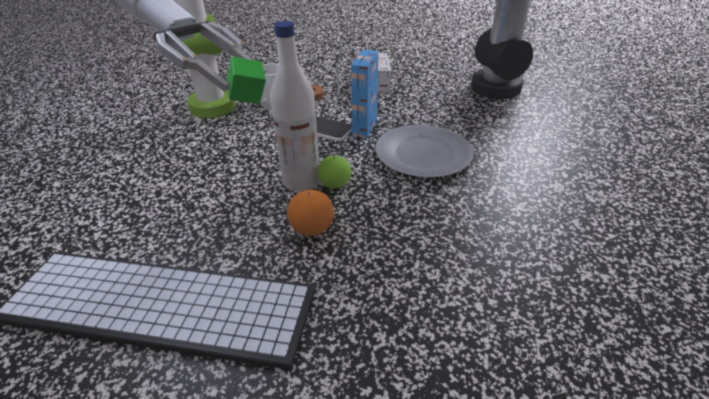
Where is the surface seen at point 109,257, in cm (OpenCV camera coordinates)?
(-39.9, 9.5, 68.9)

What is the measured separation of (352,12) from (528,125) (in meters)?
1.043

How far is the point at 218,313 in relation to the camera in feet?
1.908

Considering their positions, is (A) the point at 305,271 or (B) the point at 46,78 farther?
(B) the point at 46,78

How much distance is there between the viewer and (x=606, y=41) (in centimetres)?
144.4

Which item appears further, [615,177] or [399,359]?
[615,177]

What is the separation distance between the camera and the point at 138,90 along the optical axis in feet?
3.885

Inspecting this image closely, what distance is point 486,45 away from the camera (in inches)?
42.74

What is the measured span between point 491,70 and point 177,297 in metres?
0.916

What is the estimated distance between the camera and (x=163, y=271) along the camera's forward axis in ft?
2.110

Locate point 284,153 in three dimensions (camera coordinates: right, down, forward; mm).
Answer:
(-128, -83, 775)

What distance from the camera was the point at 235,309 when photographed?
58.8 cm

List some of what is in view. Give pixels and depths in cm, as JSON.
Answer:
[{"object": "keyboard", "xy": [164, 308], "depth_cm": 59.0}, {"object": "box", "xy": [364, 93], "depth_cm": 90.4}, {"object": "cube", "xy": [246, 80], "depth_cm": 53.3}, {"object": "bottle", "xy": [293, 115], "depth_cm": 72.0}]

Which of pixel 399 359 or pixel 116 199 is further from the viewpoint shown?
pixel 116 199

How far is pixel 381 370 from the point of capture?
0.533m

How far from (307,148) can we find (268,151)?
0.194m

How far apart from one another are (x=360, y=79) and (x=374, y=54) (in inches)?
3.01

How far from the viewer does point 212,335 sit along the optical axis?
556mm
